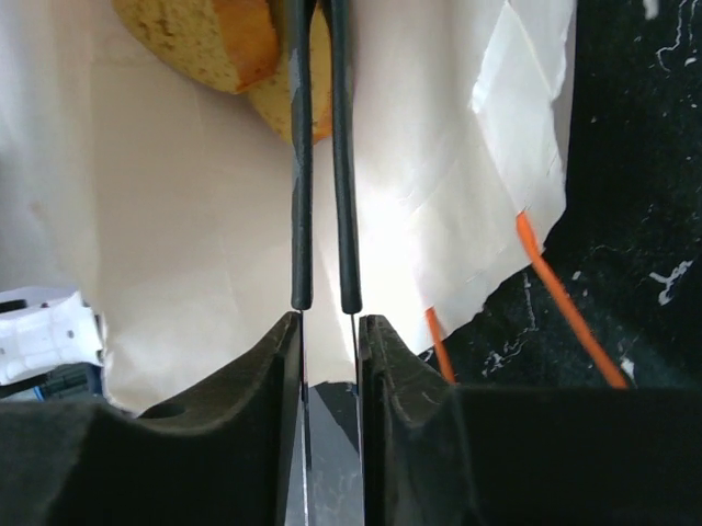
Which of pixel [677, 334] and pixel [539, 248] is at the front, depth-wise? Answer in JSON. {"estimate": "pixel [677, 334]"}
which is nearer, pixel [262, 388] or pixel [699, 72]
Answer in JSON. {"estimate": "pixel [262, 388]"}
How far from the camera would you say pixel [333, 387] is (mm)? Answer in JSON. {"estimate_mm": 382}
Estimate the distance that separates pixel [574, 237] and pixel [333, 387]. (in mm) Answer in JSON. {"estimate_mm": 261}
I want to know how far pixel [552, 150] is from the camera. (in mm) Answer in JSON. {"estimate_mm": 161}
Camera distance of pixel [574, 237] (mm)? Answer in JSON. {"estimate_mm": 163}
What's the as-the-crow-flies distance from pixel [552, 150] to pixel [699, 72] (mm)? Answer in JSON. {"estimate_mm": 47}
